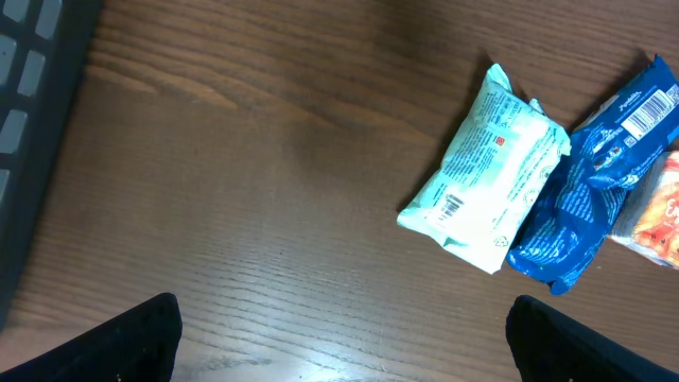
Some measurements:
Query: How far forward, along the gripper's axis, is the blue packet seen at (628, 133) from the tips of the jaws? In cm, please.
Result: 16.7
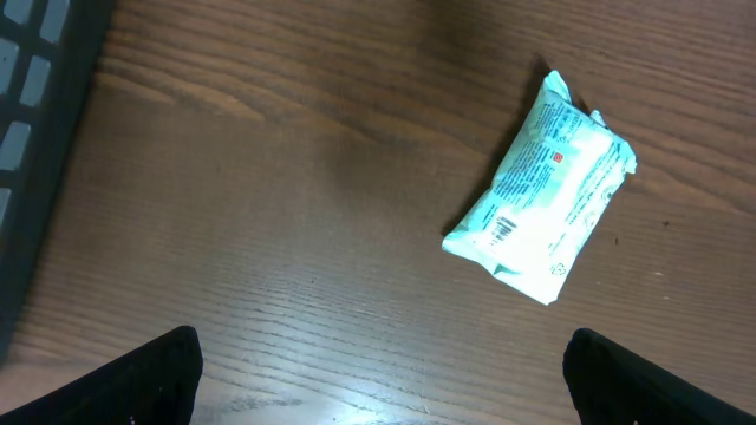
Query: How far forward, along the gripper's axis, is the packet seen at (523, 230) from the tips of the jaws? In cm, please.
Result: 13.9
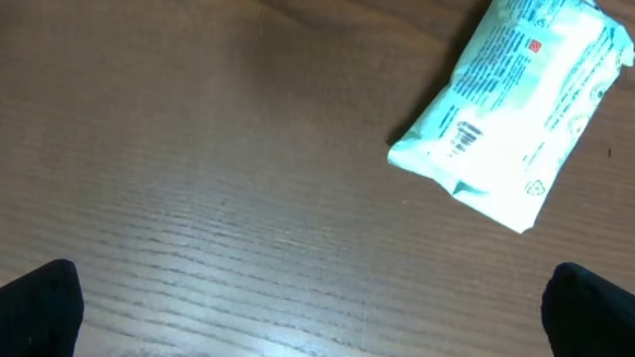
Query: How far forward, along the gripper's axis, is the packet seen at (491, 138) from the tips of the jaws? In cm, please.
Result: 13.9
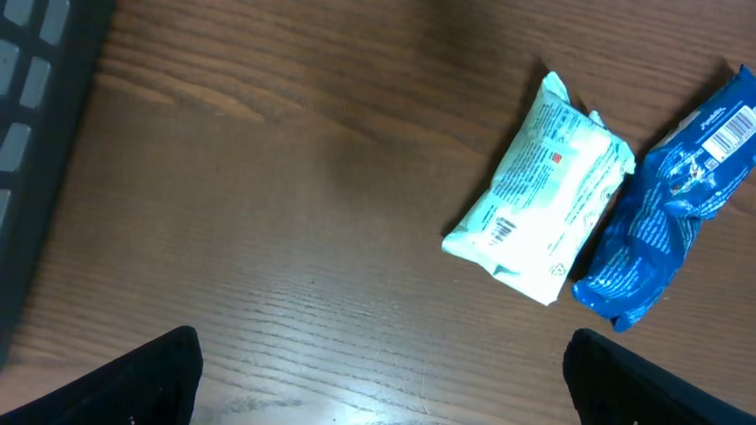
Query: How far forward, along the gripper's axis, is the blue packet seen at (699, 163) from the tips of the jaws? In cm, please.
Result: 16.2
